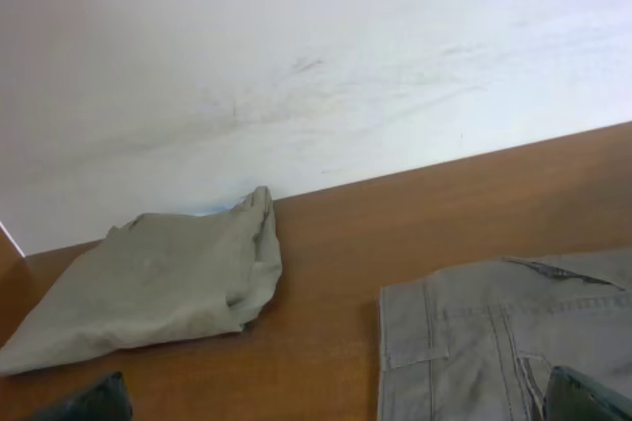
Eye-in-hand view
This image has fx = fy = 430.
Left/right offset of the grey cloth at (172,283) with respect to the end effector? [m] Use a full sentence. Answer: Measured left/right from the fingertips, the grey cloth at (172,283) sits 0.179 m left.
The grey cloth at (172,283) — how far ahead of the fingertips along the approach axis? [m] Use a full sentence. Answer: In the gripper's forward direction, the gap from the tips to the grey cloth at (172,283) measures 0.319 m.
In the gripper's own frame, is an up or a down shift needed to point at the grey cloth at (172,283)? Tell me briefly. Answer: The gripper should go down.
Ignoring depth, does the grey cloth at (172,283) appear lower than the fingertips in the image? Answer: No.
